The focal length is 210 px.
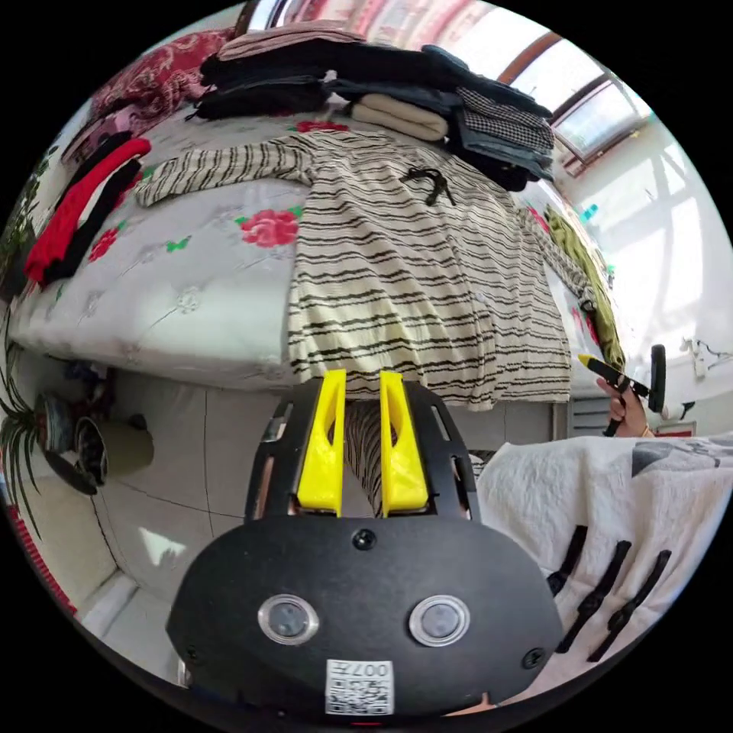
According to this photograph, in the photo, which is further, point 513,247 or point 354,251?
point 513,247

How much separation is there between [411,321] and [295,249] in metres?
0.153

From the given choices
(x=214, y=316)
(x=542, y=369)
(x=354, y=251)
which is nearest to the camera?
(x=214, y=316)

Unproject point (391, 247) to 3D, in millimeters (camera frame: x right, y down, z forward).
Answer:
(27, -154, 237)

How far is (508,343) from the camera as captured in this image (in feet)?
0.899

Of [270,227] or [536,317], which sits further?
[536,317]

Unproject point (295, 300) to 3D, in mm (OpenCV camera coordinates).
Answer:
(-72, -71, 196)

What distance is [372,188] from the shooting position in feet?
0.853

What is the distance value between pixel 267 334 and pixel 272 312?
0.023 meters

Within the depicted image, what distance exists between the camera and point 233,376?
204 millimetres

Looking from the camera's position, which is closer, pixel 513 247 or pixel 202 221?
pixel 202 221

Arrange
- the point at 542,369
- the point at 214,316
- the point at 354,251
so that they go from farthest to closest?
the point at 542,369
the point at 354,251
the point at 214,316

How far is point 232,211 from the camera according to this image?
0.205 metres

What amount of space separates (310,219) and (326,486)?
28.3 cm

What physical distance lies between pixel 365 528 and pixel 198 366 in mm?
226

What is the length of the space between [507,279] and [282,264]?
359 millimetres

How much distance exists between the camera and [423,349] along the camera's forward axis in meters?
0.228

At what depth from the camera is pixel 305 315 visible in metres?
0.198

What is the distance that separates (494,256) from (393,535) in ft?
1.403

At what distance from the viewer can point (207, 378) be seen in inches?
8.03

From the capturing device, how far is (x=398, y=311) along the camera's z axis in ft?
0.741

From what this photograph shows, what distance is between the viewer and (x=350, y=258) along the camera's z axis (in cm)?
22.6

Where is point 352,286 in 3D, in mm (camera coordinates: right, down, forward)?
(-18, -91, 217)
